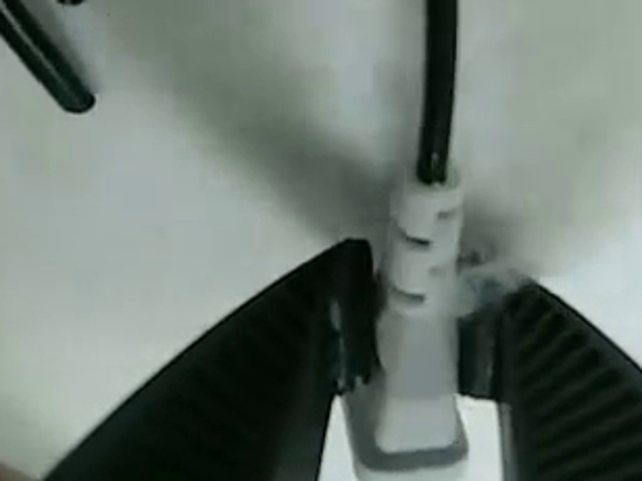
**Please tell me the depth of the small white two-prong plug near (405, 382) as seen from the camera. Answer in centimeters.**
approx. 11.9 centimeters

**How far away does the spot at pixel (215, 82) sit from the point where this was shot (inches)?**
approx. 4.5 inches

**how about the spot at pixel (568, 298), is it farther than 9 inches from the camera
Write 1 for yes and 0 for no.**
0

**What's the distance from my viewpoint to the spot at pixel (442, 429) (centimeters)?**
approx. 12.4 centimeters

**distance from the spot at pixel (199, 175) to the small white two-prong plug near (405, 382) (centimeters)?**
approx. 3.7 centimeters

